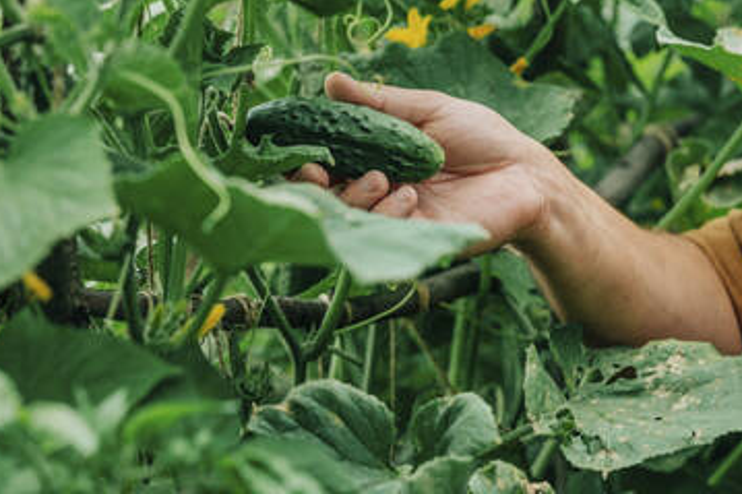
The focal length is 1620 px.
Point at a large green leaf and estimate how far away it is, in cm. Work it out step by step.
Pixel: (290, 224)
Endpoints: (120, 195), (476, 240)
Span in the image = sqrt((476 - 120)^2 + (240 - 195)^2) = 359 px
Actual span ≈ 16.5 cm
Distance from the camera = focal length * actual span / span in the image = 1620 * 16.5 / 359 = 74.5 cm
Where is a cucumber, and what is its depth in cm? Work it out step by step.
Pixel: (350, 137)
Endpoints: (249, 112), (443, 162)
Span in the image = sqrt((443 - 249)^2 + (162 - 112)^2) = 200 px
Actual span ≈ 11.8 cm
Distance from the camera = focal length * actual span / span in the image = 1620 * 11.8 / 200 = 95.6 cm
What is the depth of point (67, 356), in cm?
75.2
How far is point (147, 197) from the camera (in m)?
0.77
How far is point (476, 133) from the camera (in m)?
1.06
